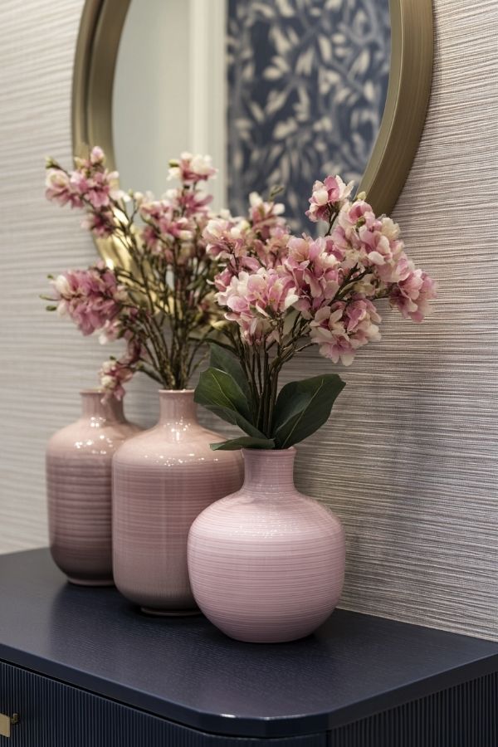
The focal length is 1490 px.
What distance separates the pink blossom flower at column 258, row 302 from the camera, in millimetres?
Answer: 1603 millimetres
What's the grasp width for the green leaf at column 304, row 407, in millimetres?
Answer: 62 millimetres
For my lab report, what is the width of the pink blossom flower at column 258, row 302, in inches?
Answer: 2.9 inches
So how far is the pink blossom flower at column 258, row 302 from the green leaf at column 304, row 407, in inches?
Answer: 5.7 inches
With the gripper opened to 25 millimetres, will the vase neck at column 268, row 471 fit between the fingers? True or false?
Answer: False
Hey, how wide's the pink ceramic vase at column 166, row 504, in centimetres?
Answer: 15.0 centimetres
